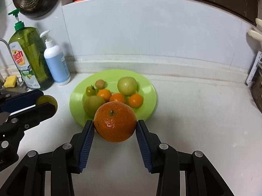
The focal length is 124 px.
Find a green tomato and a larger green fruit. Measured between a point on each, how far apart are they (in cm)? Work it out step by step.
Green tomato: pixel (91, 90), depth ≈ 31.5 cm
Larger green fruit: pixel (93, 105), depth ≈ 25.0 cm
Difference in the image plane ≈ 3.4 cm
Depth difference = 31.5 - 25.0 = 6.5 cm
Total distance = √(difference in the image plane² + depth difference²) = √(3.4² + 6.5²) = 7.3 cm
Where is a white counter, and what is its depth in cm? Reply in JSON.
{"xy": [193, 122], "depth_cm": 23.9}
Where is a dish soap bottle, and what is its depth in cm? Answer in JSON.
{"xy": [32, 58], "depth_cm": 30.0}
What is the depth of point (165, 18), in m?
0.272
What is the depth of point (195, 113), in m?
0.255
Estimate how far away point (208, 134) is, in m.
0.206
